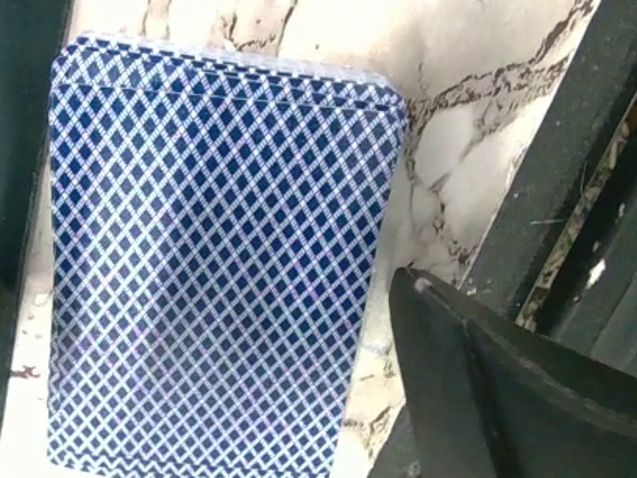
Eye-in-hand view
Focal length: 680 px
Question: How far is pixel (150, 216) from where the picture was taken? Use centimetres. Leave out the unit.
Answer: 13.1

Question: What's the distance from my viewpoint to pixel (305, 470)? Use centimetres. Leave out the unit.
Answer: 16.2

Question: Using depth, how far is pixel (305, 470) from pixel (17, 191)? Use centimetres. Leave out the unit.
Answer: 9.2

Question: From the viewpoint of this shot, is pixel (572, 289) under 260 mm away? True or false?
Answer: True

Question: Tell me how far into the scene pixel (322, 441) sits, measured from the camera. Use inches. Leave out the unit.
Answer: 6.3

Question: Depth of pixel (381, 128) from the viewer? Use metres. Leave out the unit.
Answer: 0.128

